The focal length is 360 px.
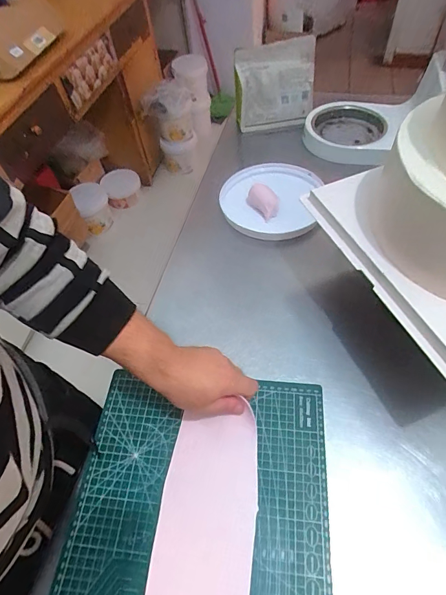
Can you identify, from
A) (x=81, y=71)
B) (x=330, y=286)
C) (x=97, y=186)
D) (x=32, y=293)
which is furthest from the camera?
(x=97, y=186)

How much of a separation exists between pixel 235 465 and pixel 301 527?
0.320 feet

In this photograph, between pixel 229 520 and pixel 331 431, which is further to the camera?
pixel 331 431

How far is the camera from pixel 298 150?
2.555 feet

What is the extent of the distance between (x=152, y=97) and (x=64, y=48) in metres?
0.485

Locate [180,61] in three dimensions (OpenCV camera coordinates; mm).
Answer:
(-210, -1155, 1772)

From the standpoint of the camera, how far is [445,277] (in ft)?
1.228

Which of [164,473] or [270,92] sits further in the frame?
[270,92]

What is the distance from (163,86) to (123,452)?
147.4 centimetres

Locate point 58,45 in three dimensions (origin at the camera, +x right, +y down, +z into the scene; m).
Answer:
(-0.473, -0.723, 1.041)

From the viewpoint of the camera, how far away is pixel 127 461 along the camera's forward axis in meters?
0.460

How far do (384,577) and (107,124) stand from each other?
1694 mm

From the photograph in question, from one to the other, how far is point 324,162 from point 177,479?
2.204 feet

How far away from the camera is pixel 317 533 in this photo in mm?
407

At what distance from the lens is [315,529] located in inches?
16.11

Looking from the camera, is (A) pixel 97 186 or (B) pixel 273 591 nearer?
(B) pixel 273 591

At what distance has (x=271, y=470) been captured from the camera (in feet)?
1.467

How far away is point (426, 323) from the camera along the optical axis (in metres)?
0.380

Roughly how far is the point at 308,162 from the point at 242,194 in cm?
17.1

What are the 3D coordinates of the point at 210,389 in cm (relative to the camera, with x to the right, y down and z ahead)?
(-1.5, 10.7, 42.4)

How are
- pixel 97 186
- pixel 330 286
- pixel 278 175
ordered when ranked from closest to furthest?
pixel 330 286 < pixel 278 175 < pixel 97 186

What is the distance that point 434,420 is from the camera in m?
0.472

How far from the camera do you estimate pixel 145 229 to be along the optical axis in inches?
68.33
